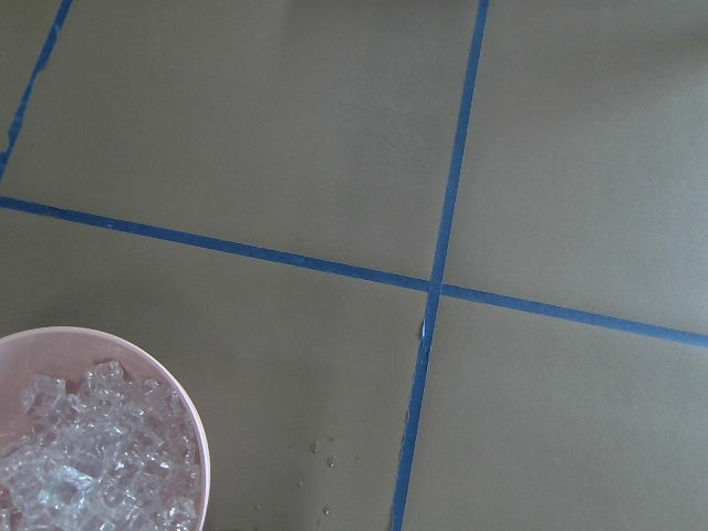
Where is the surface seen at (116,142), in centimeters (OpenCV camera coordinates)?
(-21.8, -11.1, 46.8)

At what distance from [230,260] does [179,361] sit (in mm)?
94

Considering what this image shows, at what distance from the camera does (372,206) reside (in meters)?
0.460

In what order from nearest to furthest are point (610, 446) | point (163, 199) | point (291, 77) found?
1. point (610, 446)
2. point (163, 199)
3. point (291, 77)

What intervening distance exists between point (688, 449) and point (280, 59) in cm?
49.7

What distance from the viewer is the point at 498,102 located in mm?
487

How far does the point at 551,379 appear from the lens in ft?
1.404

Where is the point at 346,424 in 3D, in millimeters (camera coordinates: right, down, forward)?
(-7, 130, 415)

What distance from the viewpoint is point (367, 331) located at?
433 millimetres

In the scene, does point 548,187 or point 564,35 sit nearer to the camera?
point 548,187

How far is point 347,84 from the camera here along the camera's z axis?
1.598 ft

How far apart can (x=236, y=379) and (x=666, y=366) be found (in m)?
0.362

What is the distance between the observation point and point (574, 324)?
0.439 metres

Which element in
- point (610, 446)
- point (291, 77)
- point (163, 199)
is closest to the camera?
point (610, 446)

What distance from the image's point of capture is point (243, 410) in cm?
41.6

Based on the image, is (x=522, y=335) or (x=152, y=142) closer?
(x=522, y=335)

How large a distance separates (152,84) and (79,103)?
0.226 feet

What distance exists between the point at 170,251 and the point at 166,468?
177 millimetres

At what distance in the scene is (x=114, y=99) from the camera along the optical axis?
478mm

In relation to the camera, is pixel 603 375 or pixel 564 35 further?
pixel 564 35

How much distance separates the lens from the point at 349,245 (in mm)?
450

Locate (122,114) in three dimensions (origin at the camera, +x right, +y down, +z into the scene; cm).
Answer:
(-21.6, -13.9, 47.4)

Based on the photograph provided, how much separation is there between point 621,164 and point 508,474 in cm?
29.7
